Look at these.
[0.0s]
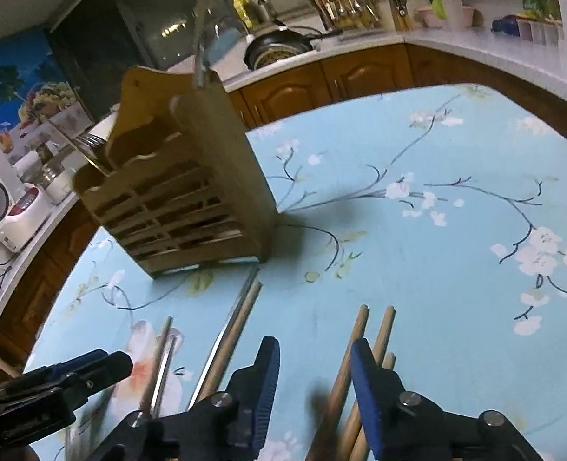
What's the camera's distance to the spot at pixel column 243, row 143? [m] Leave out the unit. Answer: 0.217
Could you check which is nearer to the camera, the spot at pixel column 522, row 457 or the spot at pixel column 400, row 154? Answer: spot at pixel column 522, row 457
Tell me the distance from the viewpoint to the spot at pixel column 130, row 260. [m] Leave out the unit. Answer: 0.331
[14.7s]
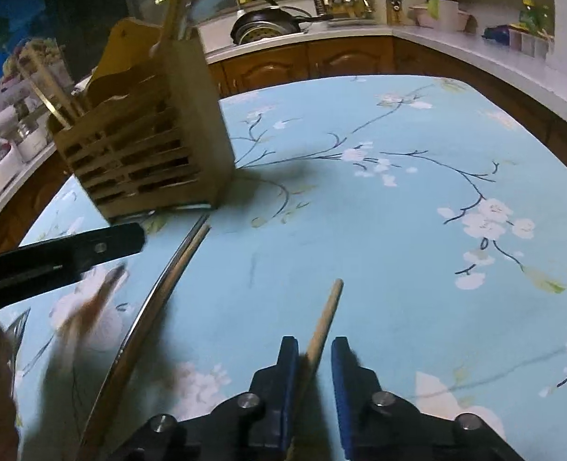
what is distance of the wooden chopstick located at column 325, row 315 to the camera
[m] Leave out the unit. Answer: 0.135
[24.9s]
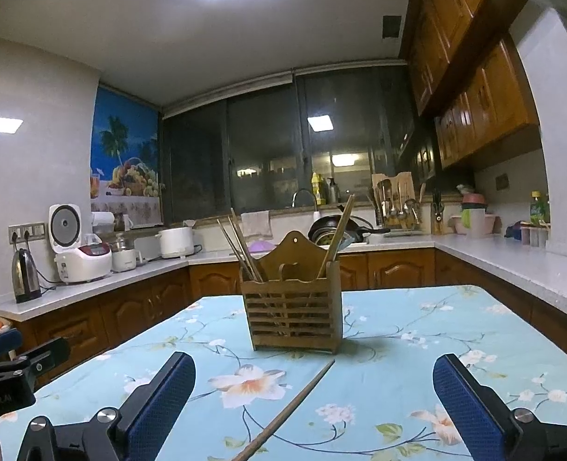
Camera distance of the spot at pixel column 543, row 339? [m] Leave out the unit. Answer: 0.274
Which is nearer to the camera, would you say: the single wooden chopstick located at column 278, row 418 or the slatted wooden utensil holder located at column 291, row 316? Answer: single wooden chopstick
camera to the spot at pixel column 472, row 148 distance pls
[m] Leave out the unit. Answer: 1.231
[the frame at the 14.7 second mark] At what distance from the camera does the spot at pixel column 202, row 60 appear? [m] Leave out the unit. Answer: 0.194
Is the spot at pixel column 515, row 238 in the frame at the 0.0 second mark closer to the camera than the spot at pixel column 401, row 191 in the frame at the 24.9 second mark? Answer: Yes
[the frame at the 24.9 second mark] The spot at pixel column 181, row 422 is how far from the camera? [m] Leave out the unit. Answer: 0.250
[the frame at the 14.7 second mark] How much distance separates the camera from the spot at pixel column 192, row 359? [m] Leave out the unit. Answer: 0.134
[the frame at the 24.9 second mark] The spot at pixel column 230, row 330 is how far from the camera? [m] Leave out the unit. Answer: 0.541
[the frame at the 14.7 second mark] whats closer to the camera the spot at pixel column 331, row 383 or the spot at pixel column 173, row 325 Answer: spot at pixel column 331, row 383
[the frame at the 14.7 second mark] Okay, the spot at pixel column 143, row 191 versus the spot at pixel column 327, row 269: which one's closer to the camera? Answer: spot at pixel column 327, row 269
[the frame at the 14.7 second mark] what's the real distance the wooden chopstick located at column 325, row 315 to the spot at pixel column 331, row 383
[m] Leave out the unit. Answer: 0.035
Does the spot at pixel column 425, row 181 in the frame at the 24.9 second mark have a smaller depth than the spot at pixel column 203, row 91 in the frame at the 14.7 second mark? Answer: No
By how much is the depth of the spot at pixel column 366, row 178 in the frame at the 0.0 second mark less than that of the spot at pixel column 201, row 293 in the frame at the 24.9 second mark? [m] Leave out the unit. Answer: 1.419
